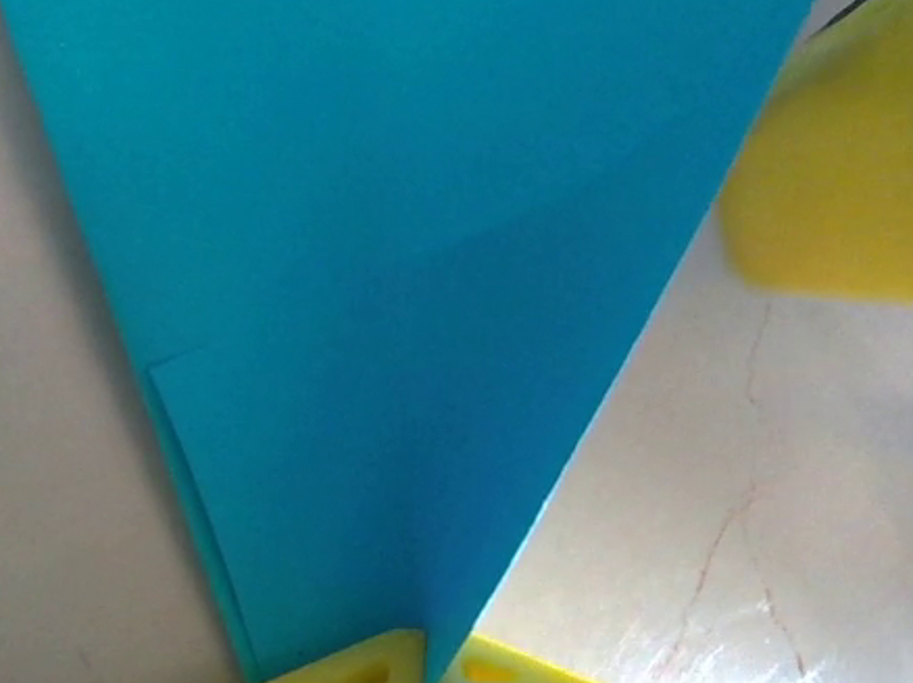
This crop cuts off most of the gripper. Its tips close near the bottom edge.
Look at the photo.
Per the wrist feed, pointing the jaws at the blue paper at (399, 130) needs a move up.
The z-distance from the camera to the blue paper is 9.4 cm.
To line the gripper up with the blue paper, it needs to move 0.3 cm to the left.
